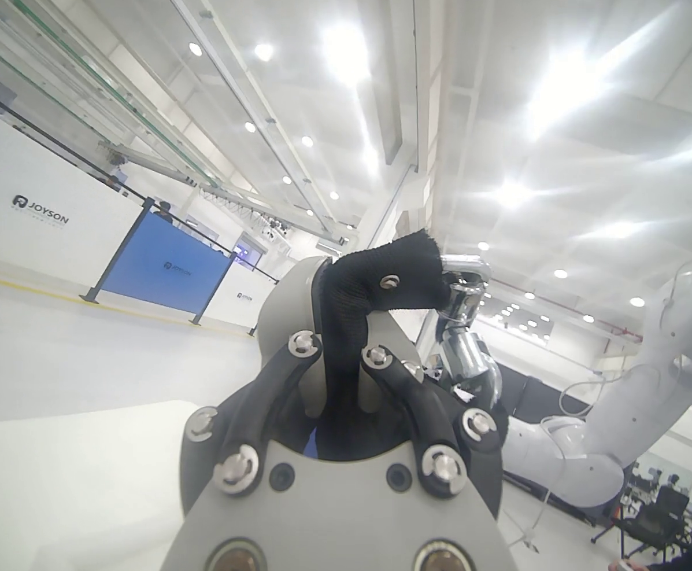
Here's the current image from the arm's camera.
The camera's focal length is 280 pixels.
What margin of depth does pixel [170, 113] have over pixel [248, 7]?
7.4 feet.
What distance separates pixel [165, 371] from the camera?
7.3 feet.
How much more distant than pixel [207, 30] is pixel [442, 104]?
8.9 feet.
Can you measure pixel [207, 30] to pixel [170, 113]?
10.9 feet.
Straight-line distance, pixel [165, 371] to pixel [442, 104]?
26.2 feet.
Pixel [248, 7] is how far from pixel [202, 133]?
12.2 feet.
